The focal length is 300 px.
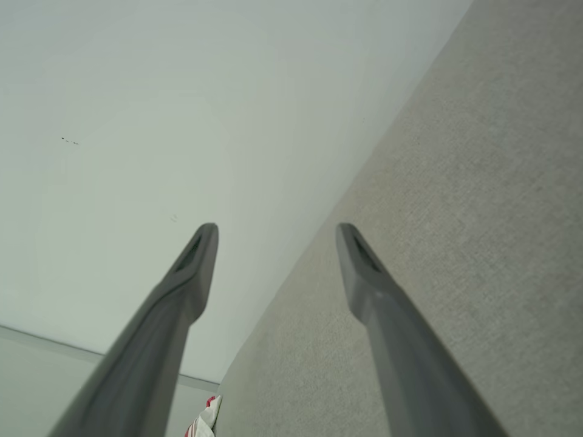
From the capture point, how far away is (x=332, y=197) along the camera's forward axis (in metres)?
0.663

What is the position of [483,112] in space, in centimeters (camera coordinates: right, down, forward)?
(15.4, -8.6, 24.4)

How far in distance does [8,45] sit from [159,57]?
0.959 ft

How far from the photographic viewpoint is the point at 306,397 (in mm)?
312

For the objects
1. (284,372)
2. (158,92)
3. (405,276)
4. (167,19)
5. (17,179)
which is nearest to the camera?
(405,276)

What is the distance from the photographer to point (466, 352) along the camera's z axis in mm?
179

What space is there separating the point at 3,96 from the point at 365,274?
806mm

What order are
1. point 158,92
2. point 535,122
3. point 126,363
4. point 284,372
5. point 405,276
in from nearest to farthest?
point 126,363 < point 535,122 < point 405,276 < point 284,372 < point 158,92

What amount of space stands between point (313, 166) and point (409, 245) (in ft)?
1.293

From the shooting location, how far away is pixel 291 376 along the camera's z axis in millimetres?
363

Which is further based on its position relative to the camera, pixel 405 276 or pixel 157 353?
pixel 405 276

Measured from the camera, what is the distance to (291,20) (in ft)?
1.618

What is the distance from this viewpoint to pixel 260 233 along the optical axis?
0.717 m

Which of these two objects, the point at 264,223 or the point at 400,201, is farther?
the point at 264,223

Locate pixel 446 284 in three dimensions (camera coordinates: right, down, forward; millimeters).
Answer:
(107, 45, 210)

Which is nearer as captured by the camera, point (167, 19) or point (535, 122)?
point (535, 122)

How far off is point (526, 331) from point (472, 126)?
16.5 centimetres

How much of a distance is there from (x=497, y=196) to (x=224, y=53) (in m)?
0.494

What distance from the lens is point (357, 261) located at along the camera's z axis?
0.292ft

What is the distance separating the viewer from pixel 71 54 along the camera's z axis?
511 millimetres

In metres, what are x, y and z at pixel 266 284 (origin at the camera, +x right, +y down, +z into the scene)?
(-0.068, 0.180, 0.808)

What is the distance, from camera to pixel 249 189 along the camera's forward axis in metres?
0.655

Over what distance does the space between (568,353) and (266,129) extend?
540mm
